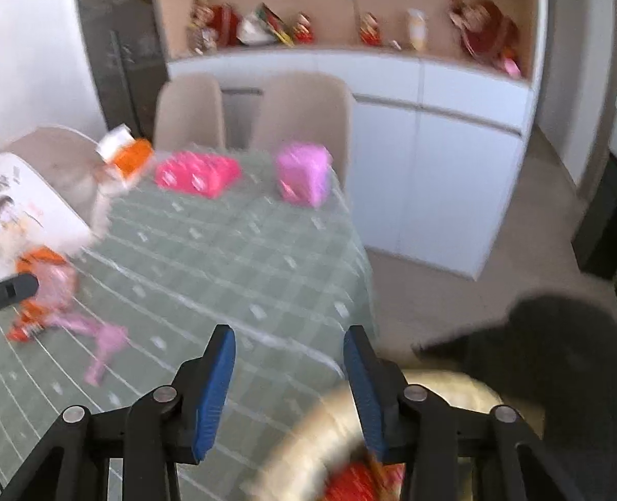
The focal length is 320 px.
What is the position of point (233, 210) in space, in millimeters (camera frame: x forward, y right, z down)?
(570, -138, -75)

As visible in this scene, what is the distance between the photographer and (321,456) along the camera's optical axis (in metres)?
0.205

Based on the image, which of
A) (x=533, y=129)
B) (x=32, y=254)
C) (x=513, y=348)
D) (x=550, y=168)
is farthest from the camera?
(x=533, y=129)

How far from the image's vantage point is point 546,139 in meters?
2.889

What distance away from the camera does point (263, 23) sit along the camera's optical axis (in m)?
1.117

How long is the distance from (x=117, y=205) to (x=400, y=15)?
128.6cm

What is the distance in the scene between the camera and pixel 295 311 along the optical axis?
15.71 inches

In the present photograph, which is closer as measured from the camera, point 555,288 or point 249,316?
point 249,316

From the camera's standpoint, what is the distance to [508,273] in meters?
1.429

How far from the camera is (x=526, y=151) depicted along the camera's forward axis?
2581mm

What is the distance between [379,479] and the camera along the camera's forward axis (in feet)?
0.695

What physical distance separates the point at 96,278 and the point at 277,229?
324 mm

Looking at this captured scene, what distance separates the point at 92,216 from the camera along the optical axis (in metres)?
0.560

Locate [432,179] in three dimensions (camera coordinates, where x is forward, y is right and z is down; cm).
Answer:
(120.0, 50.8, -28.9)

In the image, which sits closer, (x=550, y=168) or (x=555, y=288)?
(x=555, y=288)

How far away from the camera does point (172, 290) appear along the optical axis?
428 mm

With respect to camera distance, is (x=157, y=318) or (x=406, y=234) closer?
(x=157, y=318)

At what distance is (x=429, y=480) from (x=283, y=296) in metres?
0.374

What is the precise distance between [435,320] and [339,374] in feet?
3.559

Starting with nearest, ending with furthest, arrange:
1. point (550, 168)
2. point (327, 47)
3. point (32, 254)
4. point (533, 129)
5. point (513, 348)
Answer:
1. point (513, 348)
2. point (32, 254)
3. point (327, 47)
4. point (550, 168)
5. point (533, 129)

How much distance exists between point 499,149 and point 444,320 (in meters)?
0.744

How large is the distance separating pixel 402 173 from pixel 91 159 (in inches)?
43.94

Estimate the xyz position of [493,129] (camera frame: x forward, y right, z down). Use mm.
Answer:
(949, 680, -439)
